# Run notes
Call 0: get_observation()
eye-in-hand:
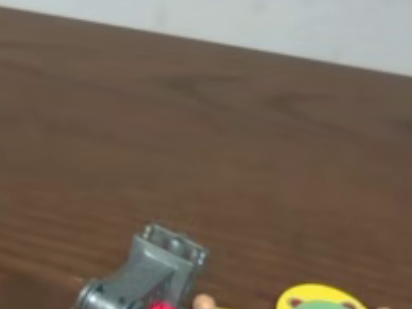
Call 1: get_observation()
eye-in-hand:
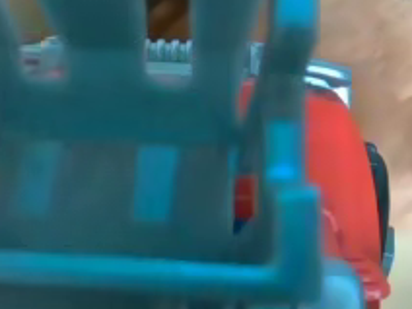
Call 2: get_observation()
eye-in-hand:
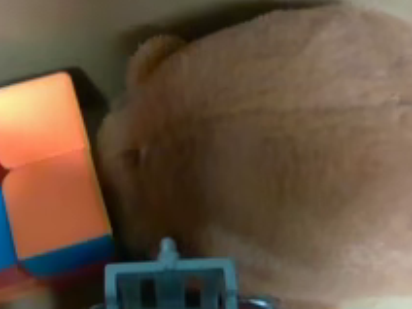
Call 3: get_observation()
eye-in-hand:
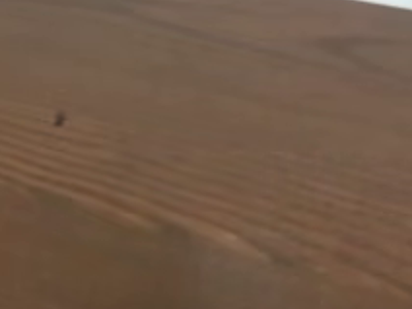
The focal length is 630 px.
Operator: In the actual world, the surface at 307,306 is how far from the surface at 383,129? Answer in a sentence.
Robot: The distance of the surface at 307,306 from the surface at 383,129 is about 0.169 m.
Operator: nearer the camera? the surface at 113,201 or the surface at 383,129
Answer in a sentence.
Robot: Of the surface at 113,201 and the surface at 383,129, the lower depth value goes to the surface at 113,201.
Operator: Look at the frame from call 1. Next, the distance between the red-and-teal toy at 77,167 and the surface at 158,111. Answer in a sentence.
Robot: The real-world distance between the red-and-teal toy at 77,167 and the surface at 158,111 is approximately 0.011 m.
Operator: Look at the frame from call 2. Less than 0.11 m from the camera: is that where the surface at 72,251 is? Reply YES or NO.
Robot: NO.
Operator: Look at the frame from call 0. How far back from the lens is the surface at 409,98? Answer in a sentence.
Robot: The surface at 409,98 appears at a camera distance of 0.585 m.
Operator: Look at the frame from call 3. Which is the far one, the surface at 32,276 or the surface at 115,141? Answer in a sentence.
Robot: Looking at the surface at 32,276 and the surface at 115,141, the one further back is the surface at 115,141.
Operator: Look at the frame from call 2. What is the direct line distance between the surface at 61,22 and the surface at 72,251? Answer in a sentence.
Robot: The distance separating the surface at 61,22 and the surface at 72,251 is roughly 0.062 m.
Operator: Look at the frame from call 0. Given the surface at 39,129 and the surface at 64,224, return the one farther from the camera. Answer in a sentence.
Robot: Out of the surface at 39,129 and the surface at 64,224, the one further from the camera is the surface at 39,129.
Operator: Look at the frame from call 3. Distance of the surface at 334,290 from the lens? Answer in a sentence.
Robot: The z-distance from the camera to the surface at 334,290 is 0.323 m.
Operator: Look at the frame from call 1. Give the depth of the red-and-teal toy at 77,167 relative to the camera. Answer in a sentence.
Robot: The picture puts the red-and-teal toy at 77,167 at a depth of 0.071 m.
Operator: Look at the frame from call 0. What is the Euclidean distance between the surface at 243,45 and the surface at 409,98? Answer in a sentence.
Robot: Going straight from the surface at 243,45 to the surface at 409,98 covers 0.158 m.
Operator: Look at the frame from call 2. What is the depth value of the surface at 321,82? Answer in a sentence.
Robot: From where the picture was taken, the surface at 321,82 is about 0.137 m away.
